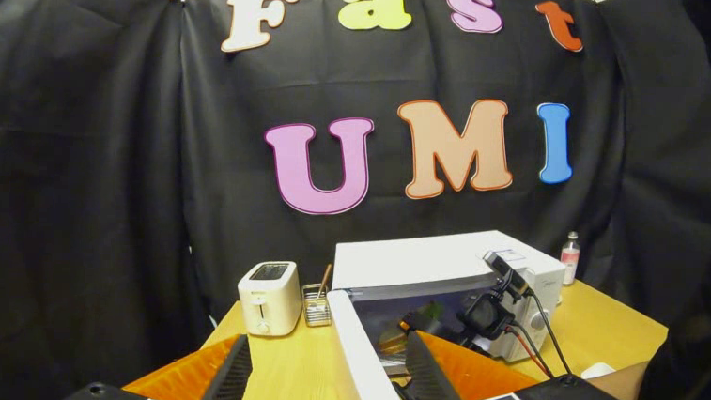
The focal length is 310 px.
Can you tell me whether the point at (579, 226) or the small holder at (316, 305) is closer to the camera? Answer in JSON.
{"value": "small holder at (316, 305)"}
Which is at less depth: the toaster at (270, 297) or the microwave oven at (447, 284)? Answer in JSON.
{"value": "microwave oven"}
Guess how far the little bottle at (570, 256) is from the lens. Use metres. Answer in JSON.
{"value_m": 0.699}
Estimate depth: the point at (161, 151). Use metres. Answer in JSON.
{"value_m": 0.711}
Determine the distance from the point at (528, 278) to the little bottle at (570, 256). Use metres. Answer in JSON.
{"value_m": 0.449}
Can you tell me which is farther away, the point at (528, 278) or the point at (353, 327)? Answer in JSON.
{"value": "point at (528, 278)"}
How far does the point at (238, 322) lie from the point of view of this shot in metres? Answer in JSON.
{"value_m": 0.663}
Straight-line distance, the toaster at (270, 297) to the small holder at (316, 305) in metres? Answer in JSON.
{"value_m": 0.132}
